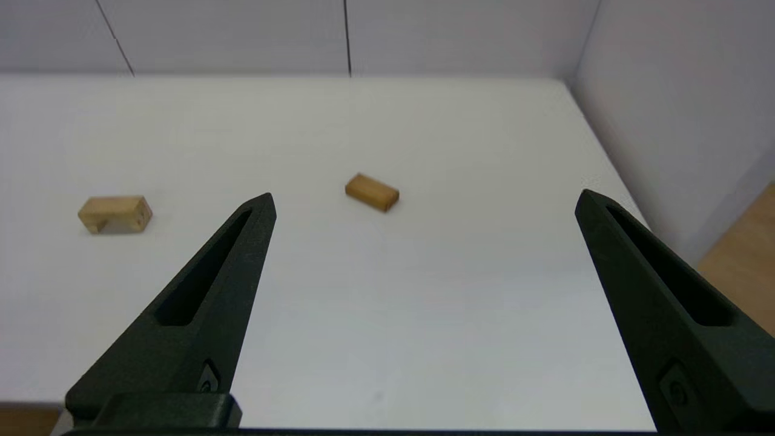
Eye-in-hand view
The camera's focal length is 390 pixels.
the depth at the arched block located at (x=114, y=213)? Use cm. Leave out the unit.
41
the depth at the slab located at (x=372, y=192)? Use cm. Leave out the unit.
44
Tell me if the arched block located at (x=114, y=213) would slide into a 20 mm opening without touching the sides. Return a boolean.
False
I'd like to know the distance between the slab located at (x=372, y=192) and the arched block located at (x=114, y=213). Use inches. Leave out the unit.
11
